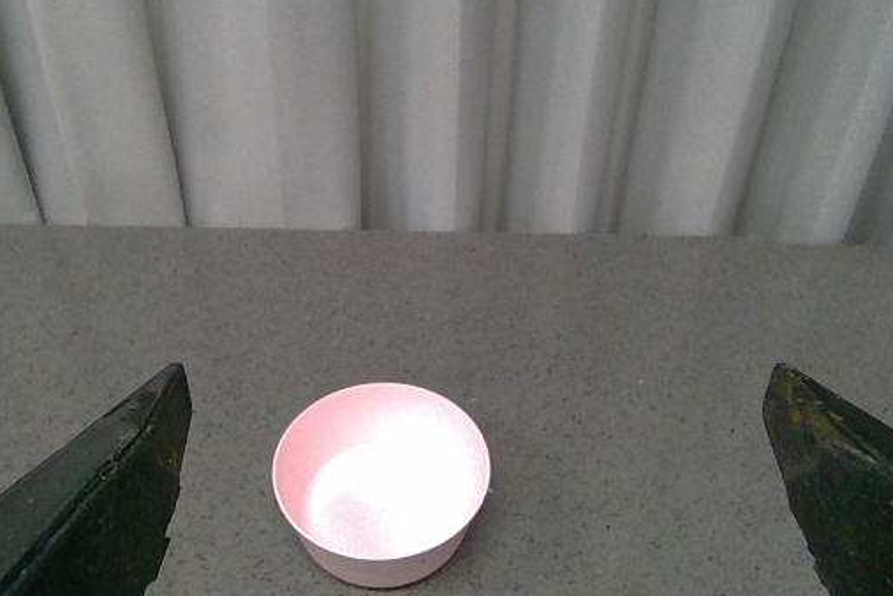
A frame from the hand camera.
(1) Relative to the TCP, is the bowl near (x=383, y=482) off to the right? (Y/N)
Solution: N.
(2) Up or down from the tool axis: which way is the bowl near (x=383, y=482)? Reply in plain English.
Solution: For pointing at the bowl near (x=383, y=482), the required vertical shift in gripper coordinates is down.
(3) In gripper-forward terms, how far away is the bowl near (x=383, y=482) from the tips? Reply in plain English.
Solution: The fingertips would draw even with the bowl near (x=383, y=482) after a forward move of 8.7 inches.
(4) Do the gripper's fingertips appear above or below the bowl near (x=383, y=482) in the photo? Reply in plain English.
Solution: In the photo, the gripper's fingertips are above the bowl near (x=383, y=482).
